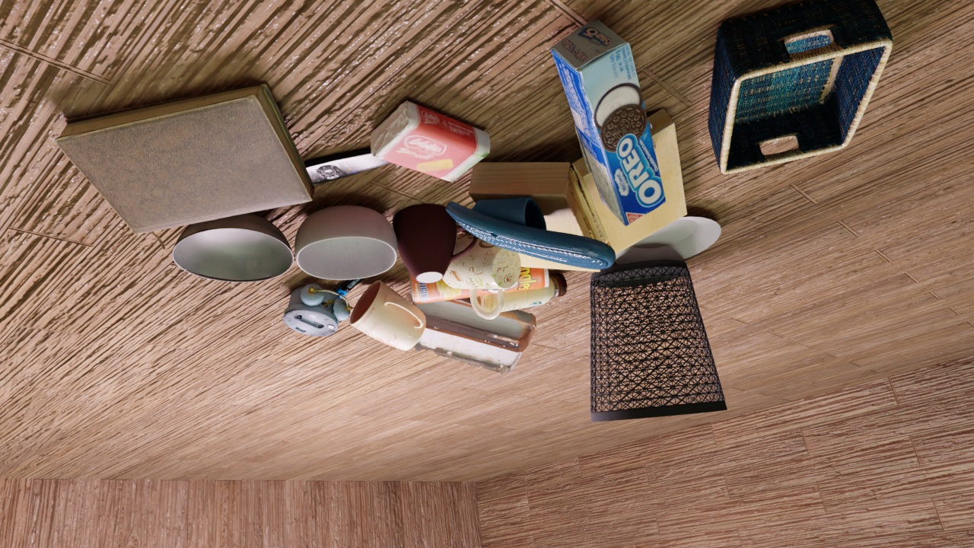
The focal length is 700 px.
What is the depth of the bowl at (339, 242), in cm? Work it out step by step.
Edge pixels: (295, 244), (397, 244)
Real size across the view ~ 13.4 cm
Size in pixels = 397 - 295 = 102 px
Depth = focal length * real size / size in pixels = 700 * 13.4 / 102 = 92.0 cm
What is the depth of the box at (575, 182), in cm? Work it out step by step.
Edge pixels: (470, 196), (677, 135)
Real size across the view ~ 28.3 cm
Size in pixels = sqrt((677 - 470)**2 + (196 - 135)**2) = 216 px
Depth = focal length * real size / size in pixels = 700 * 28.3 / 216 = 91.7 cm
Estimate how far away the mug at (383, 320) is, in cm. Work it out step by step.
Edge pixels: (359, 299), (420, 338)
Real size across the view ~ 11.7 cm
Size in pixels = sqrt((420 - 359)**2 + (338 - 299)**2) = 72 px
Depth = focal length * real size / size in pixels = 700 * 11.7 / 72 = 113.7 cm
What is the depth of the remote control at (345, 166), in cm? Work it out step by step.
Edge pixels: (310, 180), (386, 161)
Real size across the view ~ 9.0 cm
Size in pixels = sqrt((386 - 310)**2 + (180 - 161)**2) = 78 px
Depth = focal length * real size / size in pixels = 700 * 9.0 / 78 = 80.8 cm
